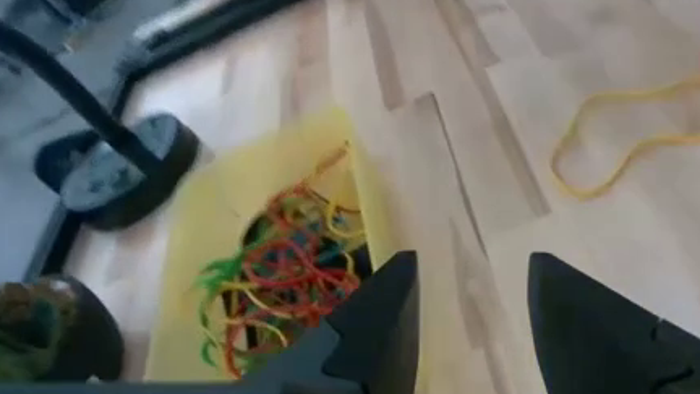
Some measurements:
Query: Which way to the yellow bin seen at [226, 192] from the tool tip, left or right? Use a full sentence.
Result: To center on the yellow bin seen at [226, 192], the arm must translate left.
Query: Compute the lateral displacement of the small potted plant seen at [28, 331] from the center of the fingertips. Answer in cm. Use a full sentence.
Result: I need to move sideways to line up with the small potted plant seen at [28, 331], and the move is 23.2 centimeters to the left.
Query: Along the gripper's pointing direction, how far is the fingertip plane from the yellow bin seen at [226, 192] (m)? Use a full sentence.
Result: The approach-axis offset between the TCP and the yellow bin seen at [226, 192] is 0.245 meters.
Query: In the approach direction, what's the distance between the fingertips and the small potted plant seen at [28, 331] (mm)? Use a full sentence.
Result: Counting only the direction the gripper points, the small potted plant seen at [28, 331] is ahead of the jaw tips by 145 millimeters.
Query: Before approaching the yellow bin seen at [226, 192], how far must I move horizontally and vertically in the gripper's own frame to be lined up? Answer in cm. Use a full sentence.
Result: The alignment correction needed for the yellow bin seen at [226, 192] in the gripper's frame is 15.2 centimeters to the left and 7.5 centimeters down.
